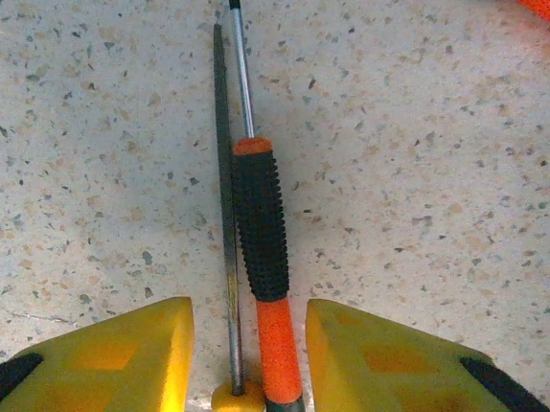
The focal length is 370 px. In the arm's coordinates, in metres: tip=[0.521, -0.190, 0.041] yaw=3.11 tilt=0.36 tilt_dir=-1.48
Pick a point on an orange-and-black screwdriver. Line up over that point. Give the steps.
Orange-and-black screwdriver: pixel (261, 231)
Spot straight below the gripper: (251, 292)
Offset right in the image ≈ 0.002 m
Offset up in the image ≈ 0.019 m
Image right, in the arm's axes = (cos(yaw), sin(yaw)) = (cos(3.11), sin(3.11)) = (-1.000, 0.032)
Image up, in the arm's axes = (-sin(yaw), cos(yaw)) = (-0.032, -1.000)
Move = offset right × image right + offset up × image up = 0.002 × (-1.000, 0.032) + 0.019 × (-0.032, -1.000) = (-0.003, -0.019) m
New position = tip + move = (0.521, -0.190) + (-0.003, -0.019) = (0.518, -0.209) m
Length of the move = √((-0.003)² + (-0.019)²) = 0.019 m
Lined up before the move (within 0.02 m)? 0.019 < 0.02, so yes
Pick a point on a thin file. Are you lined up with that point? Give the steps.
Thin file: pixel (221, 144)
Spot straight below the gripper: (251, 292)
Offset right in the image ≈ -0.009 m
Offset up in the image ≈ 0.043 m
Image right, in the arm's axes = (cos(yaw), sin(yaw)) = (cos(3.11), sin(3.11)) = (-1.000, 0.032)
Image up, in the arm's axes = (-sin(yaw), cos(yaw)) = (-0.032, -1.000)
Move = offset right × image right + offset up × image up = -0.009 × (-1.000, 0.032) + 0.043 × (-0.032, -1.000) = (0.008, -0.043) m
New position = tip + move = (0.521, -0.190) + (0.008, -0.043) = (0.529, -0.233) m
Length of the move = √(0.008² + (-0.043)²) = 0.044 m
Lined up (within 0.02 m)? 0.044 ≥ 0.02, so no
